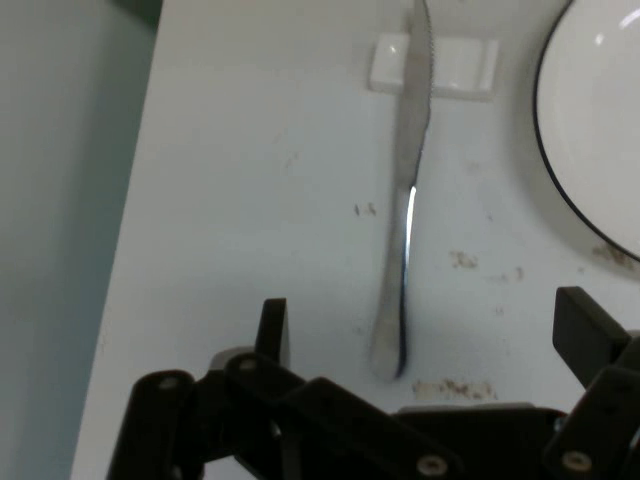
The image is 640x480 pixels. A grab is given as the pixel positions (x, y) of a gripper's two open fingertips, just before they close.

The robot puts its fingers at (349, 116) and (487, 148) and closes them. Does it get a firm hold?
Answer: No

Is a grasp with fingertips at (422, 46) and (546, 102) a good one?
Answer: No

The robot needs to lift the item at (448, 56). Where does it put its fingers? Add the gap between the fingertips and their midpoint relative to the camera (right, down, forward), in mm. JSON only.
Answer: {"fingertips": [[423, 117], [450, 12]], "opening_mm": 65, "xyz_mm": [70, -105, 365]}

